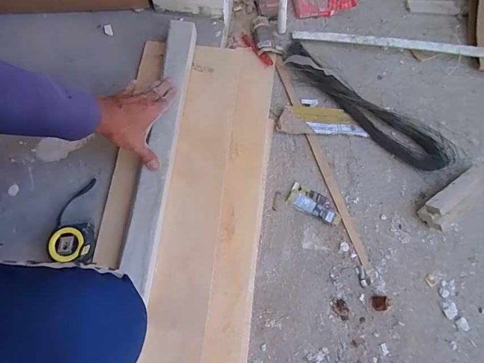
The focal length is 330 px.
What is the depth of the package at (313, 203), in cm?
71.1
